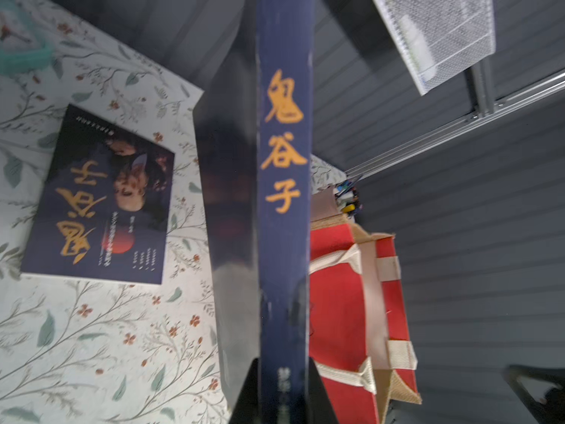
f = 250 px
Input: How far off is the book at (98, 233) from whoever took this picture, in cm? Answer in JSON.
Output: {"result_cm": 32.6}
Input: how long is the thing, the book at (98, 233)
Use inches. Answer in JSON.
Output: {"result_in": 8.2}
